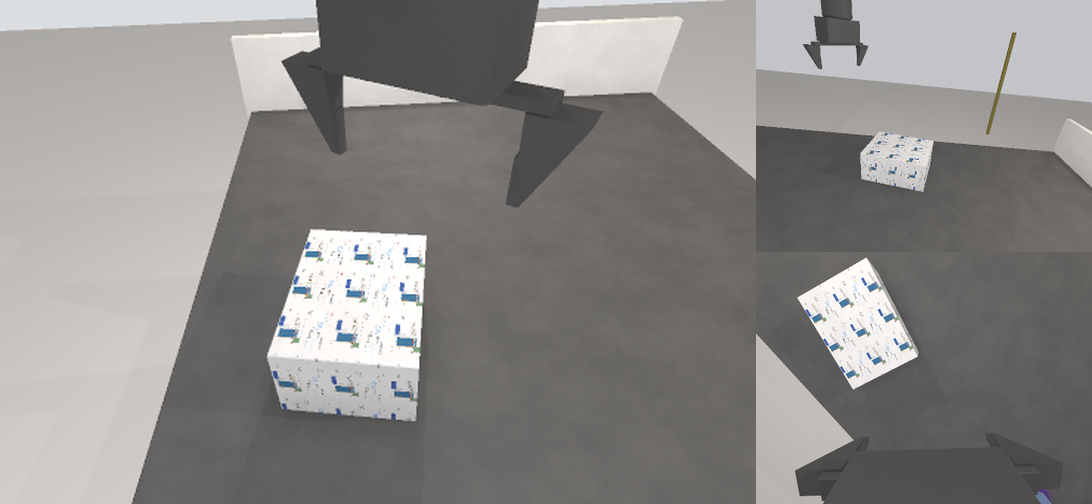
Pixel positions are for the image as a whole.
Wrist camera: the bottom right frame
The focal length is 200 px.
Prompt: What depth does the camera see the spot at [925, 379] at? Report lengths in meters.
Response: 0.477 m

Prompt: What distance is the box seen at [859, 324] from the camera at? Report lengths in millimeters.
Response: 360 mm

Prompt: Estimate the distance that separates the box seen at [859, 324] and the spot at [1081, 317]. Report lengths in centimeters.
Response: 47.3 cm

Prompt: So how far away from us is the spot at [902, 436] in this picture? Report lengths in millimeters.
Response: 509 mm

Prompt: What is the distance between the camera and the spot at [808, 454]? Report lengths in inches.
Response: 58.2 in

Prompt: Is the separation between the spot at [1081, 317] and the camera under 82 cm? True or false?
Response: true

